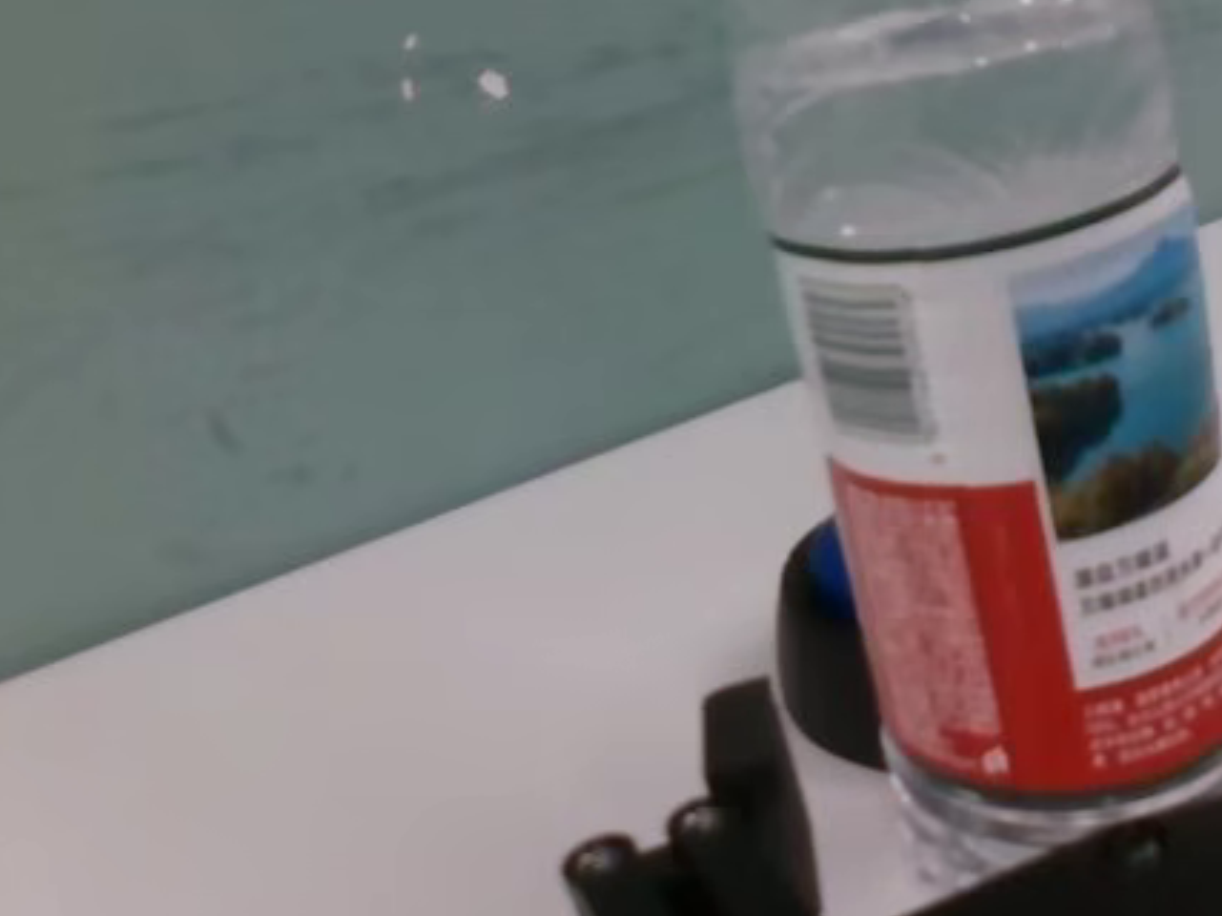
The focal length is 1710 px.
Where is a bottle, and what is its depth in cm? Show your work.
Location: (954, 98)
Opposite edges: (779, 261), (1179, 176)
Apparent size = √((1179 − 779)² + (261 − 176)²) = 409 px
True size ≈ 6.0 cm
Depth = focal length × true size / apparent size = 1710 × 6.0 / 409 = 25.1 cm
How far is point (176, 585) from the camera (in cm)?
51.3
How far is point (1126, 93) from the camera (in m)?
0.243
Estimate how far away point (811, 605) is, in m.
0.367
